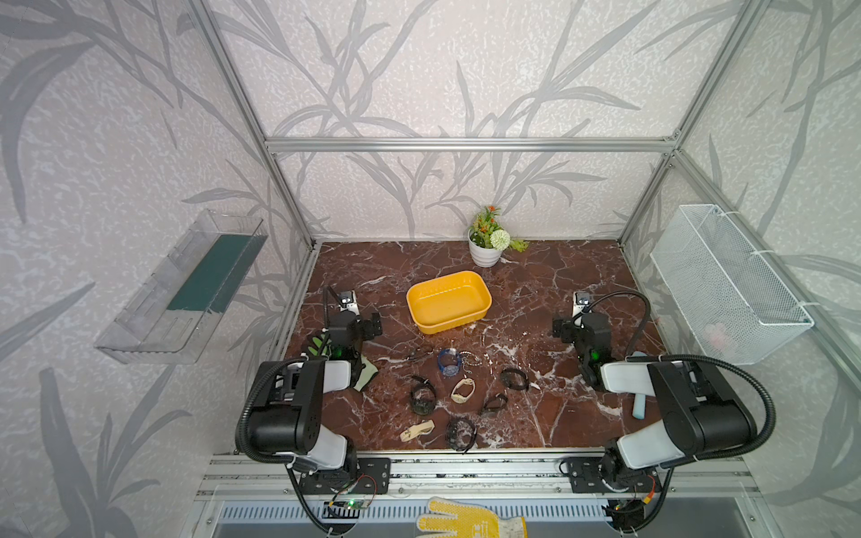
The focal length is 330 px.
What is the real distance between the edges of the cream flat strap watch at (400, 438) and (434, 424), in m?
0.088
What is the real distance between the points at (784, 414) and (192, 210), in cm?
132.5
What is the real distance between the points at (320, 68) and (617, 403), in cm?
114.2
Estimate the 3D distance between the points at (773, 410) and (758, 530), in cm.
49.4
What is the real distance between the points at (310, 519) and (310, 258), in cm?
81.5
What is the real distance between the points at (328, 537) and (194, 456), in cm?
34.8
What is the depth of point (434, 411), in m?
0.838
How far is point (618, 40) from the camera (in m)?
0.788
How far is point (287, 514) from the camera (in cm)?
70.8
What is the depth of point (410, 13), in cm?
74.3
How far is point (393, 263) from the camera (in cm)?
116.7
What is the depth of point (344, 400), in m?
0.864
